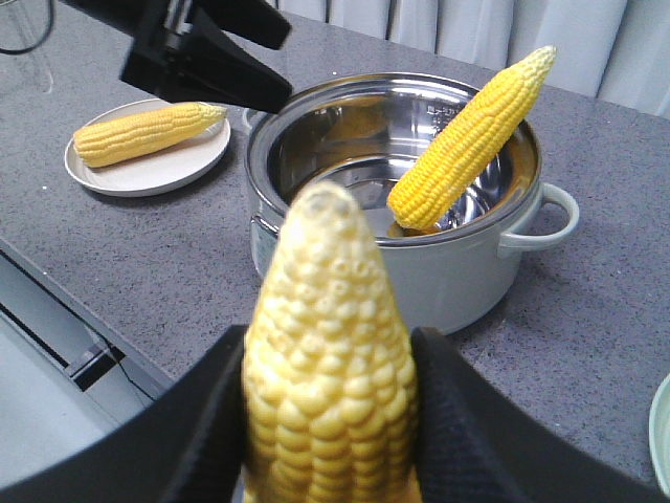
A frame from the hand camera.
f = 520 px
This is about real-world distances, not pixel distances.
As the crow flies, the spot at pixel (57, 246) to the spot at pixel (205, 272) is 7 in.
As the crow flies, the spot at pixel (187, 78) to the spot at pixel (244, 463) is 10 in.
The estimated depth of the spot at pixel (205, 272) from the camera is 20 in.
